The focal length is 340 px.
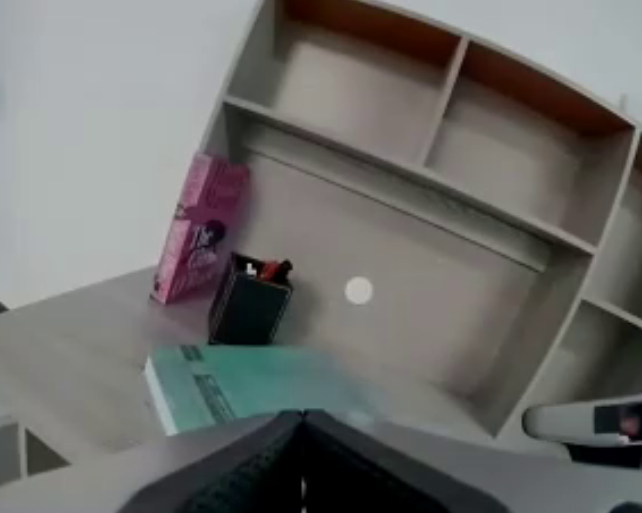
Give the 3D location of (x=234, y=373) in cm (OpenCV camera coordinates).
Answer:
(-9.8, 13.5, 37.6)

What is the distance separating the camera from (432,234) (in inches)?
23.36

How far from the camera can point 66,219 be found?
0.694 m

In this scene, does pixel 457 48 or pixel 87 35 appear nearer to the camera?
pixel 457 48

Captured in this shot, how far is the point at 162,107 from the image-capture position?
627 mm

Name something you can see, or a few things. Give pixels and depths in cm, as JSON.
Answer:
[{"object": "notebook", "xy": [255, 380], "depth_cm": 38.0}]

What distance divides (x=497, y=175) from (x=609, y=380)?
19.45 inches

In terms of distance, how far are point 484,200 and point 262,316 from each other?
13.81 inches

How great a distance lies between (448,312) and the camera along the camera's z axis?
0.613m

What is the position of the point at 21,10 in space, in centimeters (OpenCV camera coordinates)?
(-82.3, -68.6, 62.7)

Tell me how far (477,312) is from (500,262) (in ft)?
0.330

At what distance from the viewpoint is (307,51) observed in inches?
22.65

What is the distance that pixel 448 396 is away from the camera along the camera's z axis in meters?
0.598

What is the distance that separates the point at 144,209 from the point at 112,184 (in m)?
0.102

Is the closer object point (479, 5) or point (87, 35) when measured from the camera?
point (479, 5)

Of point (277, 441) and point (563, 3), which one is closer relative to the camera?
point (277, 441)

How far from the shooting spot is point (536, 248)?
0.566m

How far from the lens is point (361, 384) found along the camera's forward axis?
1.718ft
